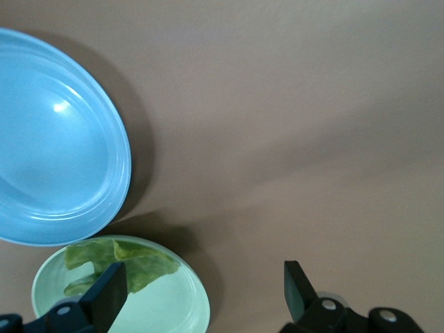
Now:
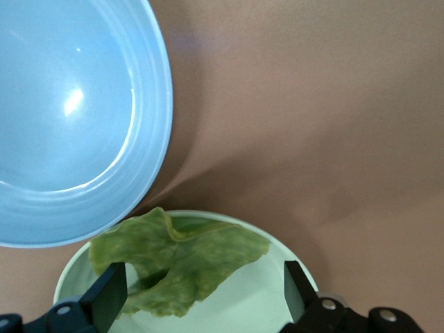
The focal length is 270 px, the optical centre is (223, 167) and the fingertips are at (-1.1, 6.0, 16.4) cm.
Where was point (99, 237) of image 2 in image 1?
[72, 246]
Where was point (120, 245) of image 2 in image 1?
[85, 252]
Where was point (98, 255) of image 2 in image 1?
[69, 256]
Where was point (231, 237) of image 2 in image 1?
[157, 257]
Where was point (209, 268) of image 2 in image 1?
[142, 272]
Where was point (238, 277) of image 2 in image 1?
[162, 280]
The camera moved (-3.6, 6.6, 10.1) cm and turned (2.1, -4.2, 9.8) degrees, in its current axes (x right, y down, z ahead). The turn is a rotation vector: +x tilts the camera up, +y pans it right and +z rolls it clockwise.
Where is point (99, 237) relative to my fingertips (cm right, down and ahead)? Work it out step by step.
Match in image 1: (72, 246)
Lens distortion: small
Corrected for the turn = (72, 246) rotated by (-2.1, 4.2, -9.8) degrees = (111, 276)
Disparity in y = 276 − 237 = 39 px
Pixels from centre = 276 − 167 = 109 px
Depth = (focal length × move down − pixels from centre × move ahead) / disparity = (270 × 6.6 − 109 × 10.1) / 39 = (1782 − 1100.9) / 39 = 681.1 / 39 = 17.5 cm
Right of the camera = (x − centre x) × depth / focal length = (99 − 223) × 17.5 / 270 = -8.0 cm
Down from the camera = (y − centre y) × depth / focal length = (237 − 167) × 17.5 / 270 = 4.5 cm
From the fingertips = (right, down, depth) − fingertips = (-8.0, 4.5, 17.5) − (-1.1, 6.0, 16.4) = (-6.9, -1.5, 1.1) cm
If I closed now, would that point be between the fingertips? no
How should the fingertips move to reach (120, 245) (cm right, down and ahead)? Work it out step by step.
Match in image 1: (85, 252)
Lens distortion: small
Corrected for the turn = (85, 252) rotated by (-2.1, 4.2, -9.8) degrees = (124, 280)
Disparity in y = 280 − 245 = 35 px
Pixels from centre = 280 − 167 = 113 px
Depth = (focal length × move down − pixels from centre × move ahead) / disparity = (270 × 6.6 − 113 × 10.1) / 35 = (1782 − 1141.3) / 35 = 640.7 / 35 = 18.3 cm
Right of the camera ≈ -7.1 cm
Down from the camera ≈ 5.4 cm
From the fingertips = (right, down, depth) − fingertips = (-7.1, 5.4, 18.3) − (-1.1, 6.0, 16.4) = (-6.0, -0.6, 1.9) cm
If I closed now, would that point be between the fingertips? no
